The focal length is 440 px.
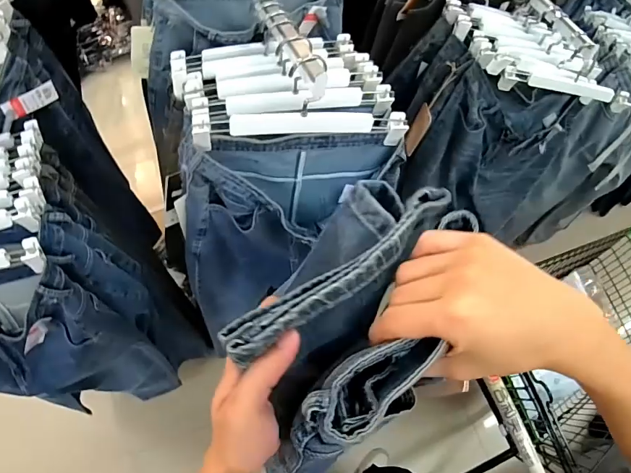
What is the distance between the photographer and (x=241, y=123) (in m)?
0.598

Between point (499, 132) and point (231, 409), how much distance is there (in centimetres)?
96.2

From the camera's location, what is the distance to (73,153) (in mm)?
691

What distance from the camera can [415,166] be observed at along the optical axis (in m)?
1.070

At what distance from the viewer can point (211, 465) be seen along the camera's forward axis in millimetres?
280

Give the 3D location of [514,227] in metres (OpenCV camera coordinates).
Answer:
(0.802, -0.050, 1.660)

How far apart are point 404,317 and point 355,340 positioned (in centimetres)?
6.3

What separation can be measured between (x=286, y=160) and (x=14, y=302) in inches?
19.23

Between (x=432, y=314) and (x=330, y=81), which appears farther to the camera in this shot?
(x=330, y=81)

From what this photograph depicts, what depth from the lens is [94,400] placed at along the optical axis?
1449 mm

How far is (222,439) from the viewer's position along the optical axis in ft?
0.857

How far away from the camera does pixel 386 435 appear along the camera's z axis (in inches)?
63.79

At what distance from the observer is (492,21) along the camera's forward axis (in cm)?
79.0

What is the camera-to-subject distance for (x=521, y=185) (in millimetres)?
1129

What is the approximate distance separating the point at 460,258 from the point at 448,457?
1560 mm

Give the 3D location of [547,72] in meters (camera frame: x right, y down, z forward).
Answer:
(0.448, -0.328, 0.733)

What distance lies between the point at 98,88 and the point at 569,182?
2.408 meters

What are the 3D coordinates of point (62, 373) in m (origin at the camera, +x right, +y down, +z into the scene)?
(-0.458, 0.240, 0.680)

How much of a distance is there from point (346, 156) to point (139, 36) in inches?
16.21
